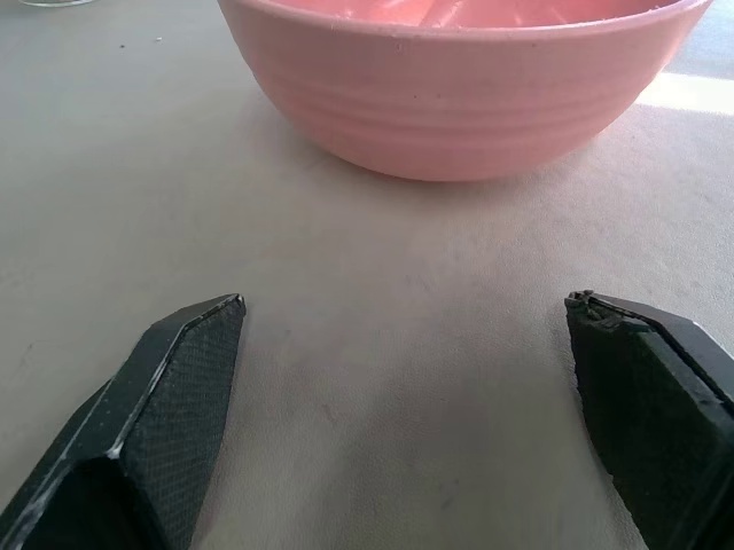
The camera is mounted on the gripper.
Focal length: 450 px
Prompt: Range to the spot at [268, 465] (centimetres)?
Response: That's 8.7 cm.

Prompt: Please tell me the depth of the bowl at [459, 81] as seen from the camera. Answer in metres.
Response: That's 0.095 m.

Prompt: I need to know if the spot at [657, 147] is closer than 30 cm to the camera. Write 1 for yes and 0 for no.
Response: 1

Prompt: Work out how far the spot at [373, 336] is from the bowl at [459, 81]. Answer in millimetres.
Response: Around 58 mm, point to point.

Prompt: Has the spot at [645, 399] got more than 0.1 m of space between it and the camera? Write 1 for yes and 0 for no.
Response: 0

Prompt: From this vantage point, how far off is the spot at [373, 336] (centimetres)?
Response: Depth: 10.4 cm.

